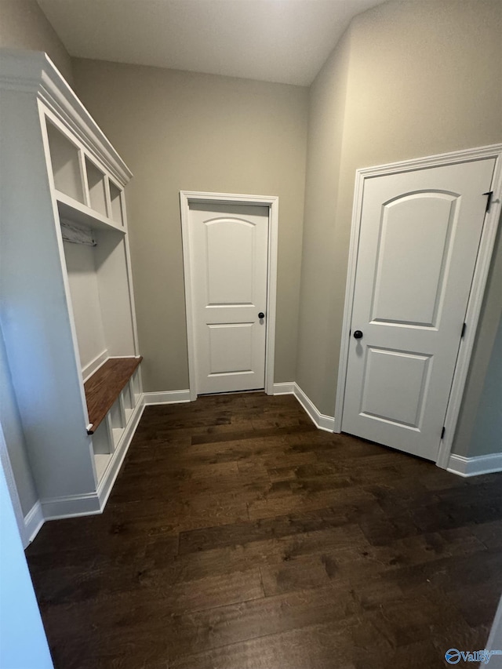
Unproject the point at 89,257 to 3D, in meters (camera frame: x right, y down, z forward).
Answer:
(-1.32, -0.63, 2.14)

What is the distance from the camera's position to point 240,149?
2320 mm

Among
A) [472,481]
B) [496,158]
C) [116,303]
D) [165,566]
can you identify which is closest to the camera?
[165,566]

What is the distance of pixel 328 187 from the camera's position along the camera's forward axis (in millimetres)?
2078

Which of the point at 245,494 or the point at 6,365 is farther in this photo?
the point at 245,494

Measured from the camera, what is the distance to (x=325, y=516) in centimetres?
151

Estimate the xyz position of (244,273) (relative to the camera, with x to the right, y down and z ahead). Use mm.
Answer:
(-68, -620, 2645)

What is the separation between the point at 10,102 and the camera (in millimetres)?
1045

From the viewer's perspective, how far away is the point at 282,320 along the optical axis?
278 centimetres

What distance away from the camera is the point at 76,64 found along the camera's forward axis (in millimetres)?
2020

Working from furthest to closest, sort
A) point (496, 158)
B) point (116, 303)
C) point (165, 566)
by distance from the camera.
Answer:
point (116, 303)
point (496, 158)
point (165, 566)

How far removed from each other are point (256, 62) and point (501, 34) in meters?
1.55

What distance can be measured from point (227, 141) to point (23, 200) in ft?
5.84

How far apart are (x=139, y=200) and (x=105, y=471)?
6.99 ft

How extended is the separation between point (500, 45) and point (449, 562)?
2671mm

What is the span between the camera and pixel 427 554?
1.32 metres

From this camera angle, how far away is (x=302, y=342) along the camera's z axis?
2734mm

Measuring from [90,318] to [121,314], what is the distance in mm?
298

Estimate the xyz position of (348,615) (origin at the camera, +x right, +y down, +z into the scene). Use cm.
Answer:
(41, 116, 108)

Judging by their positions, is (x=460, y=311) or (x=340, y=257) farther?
(x=340, y=257)

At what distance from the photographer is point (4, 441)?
119cm

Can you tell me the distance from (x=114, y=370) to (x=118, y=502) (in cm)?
98
